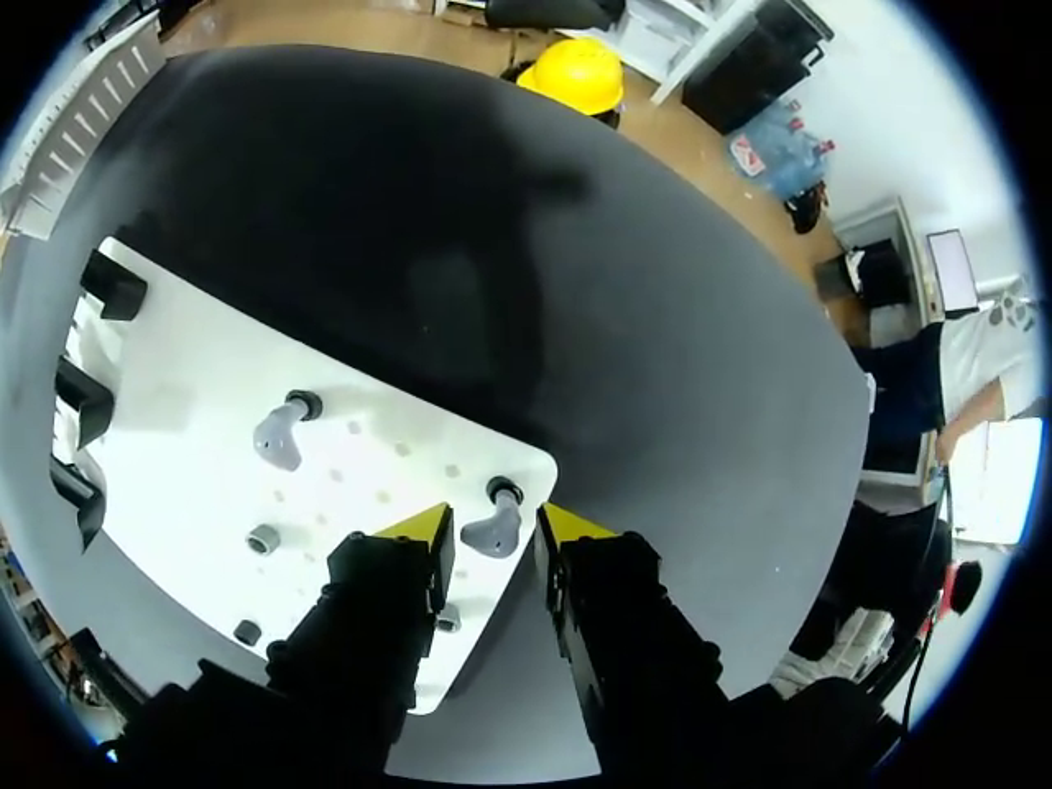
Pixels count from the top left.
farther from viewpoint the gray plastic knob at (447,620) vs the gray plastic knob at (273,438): The gray plastic knob at (447,620).
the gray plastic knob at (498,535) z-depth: 10cm.
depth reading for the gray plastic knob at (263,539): 10cm.
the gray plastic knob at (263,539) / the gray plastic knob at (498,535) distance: 9cm.
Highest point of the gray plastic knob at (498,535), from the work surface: 4cm.
